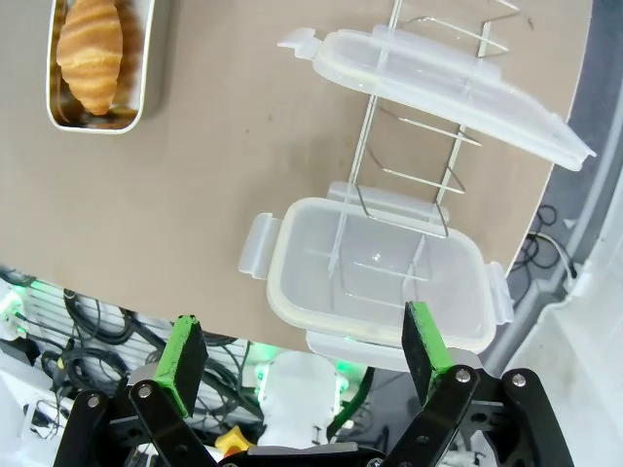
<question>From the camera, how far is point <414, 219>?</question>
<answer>34.7 cm.</answer>
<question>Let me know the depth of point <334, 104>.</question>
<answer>31.7 cm.</answer>
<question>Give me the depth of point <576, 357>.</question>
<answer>113.0 cm.</answer>
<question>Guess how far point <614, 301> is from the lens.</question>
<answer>103.5 cm.</answer>
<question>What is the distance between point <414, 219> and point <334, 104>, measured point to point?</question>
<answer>13.8 cm.</answer>
